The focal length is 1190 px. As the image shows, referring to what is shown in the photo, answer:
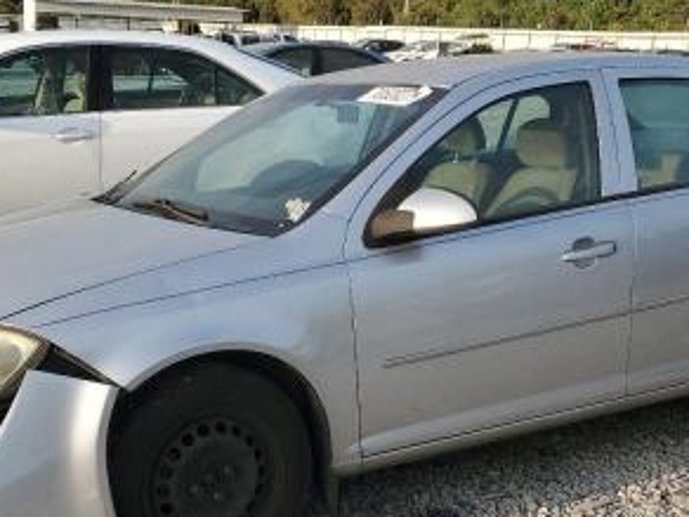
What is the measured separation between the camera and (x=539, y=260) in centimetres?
400

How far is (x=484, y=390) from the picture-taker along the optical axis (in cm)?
395

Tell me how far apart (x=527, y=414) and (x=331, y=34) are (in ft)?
247

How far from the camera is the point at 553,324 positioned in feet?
13.3

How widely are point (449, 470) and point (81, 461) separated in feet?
5.69

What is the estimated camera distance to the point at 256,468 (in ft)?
11.4

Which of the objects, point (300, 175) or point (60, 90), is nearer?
point (300, 175)

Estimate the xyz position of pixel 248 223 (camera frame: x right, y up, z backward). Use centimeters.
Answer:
(-31, 11, -384)

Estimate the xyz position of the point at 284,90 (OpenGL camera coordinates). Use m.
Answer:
(-0.24, 0.67, -4.78)

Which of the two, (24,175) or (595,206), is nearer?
(595,206)

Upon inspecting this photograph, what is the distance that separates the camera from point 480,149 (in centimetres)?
410

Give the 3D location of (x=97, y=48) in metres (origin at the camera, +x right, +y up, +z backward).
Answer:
(-1.53, 1.30, -7.45)

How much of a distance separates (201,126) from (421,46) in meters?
42.1

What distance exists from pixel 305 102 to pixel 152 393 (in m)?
1.62

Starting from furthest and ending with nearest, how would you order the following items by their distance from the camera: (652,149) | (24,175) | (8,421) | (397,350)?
(24,175), (652,149), (397,350), (8,421)

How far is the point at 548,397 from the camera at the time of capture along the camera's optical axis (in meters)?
4.12

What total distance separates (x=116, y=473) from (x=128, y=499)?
3.4 inches

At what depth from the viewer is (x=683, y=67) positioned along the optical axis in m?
4.75

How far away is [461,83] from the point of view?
4.18m

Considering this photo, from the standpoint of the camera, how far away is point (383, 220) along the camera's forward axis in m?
3.73

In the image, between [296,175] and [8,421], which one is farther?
[296,175]

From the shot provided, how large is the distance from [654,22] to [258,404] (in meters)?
79.9

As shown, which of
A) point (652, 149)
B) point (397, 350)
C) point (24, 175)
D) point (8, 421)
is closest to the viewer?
point (8, 421)
